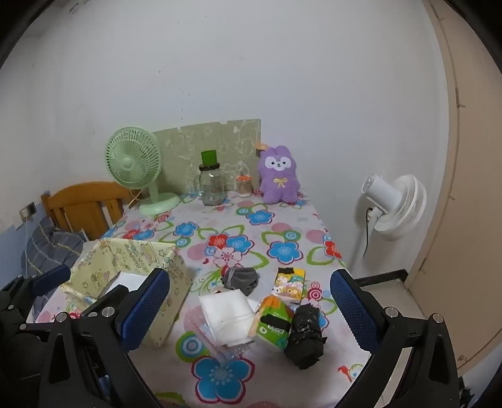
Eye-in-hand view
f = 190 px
- Approaching the purple plush to sweep it over to the white floor fan: come at it from the left or right, in camera terms?
- Left
- To carry the white floor fan over to the purple plush, should the arm head toward the left side of the frame?
- Yes
